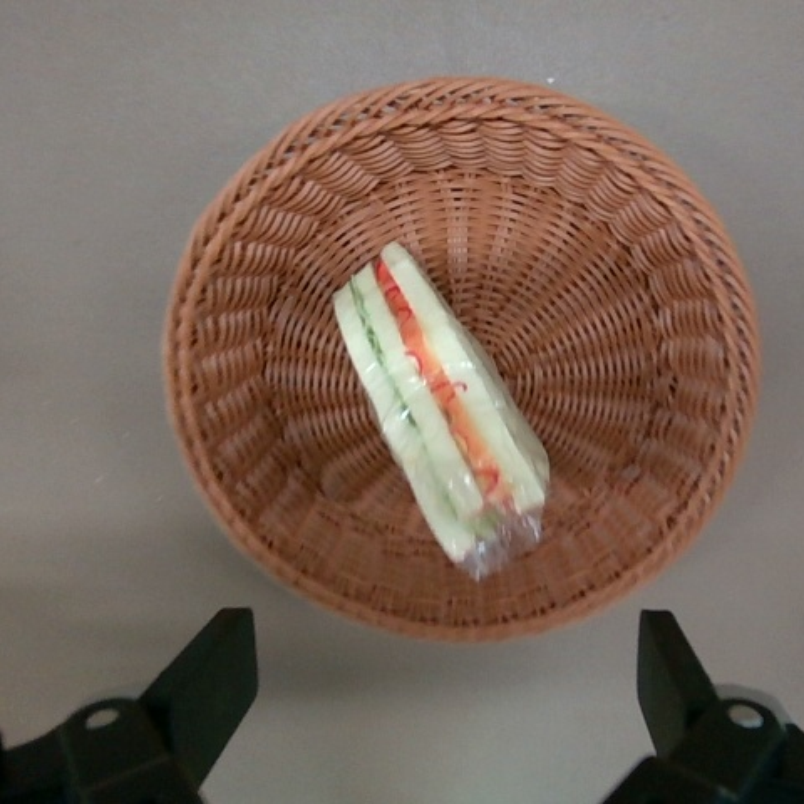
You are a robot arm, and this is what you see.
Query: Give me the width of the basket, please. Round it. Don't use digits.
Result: twenty-nine centimetres
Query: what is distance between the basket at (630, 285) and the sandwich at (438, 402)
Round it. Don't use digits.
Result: thirteen centimetres
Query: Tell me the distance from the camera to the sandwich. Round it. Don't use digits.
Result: twenty-eight centimetres
